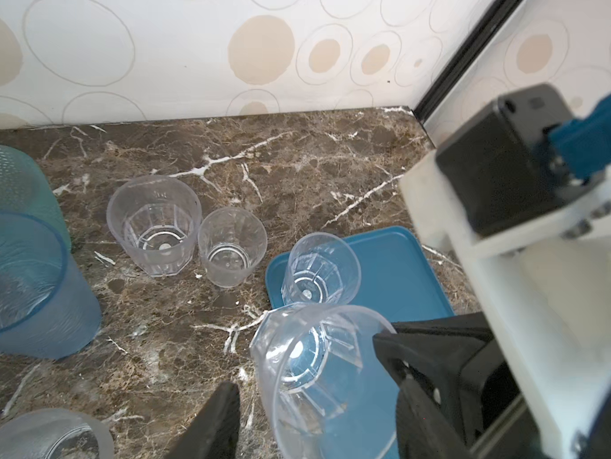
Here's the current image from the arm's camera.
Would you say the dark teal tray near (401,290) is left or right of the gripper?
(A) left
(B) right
B

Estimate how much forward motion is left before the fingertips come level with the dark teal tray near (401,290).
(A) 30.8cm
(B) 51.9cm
A

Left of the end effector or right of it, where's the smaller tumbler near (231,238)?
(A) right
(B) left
B

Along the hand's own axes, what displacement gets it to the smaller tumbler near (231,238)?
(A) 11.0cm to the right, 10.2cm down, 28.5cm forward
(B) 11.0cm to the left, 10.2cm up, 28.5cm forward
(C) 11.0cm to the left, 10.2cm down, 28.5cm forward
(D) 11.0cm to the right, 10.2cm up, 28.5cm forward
C

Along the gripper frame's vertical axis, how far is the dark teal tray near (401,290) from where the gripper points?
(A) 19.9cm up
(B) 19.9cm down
B

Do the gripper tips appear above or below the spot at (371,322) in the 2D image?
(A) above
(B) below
B

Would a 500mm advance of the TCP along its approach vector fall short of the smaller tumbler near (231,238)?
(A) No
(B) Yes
A

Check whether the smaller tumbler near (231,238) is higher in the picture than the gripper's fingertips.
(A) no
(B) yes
B

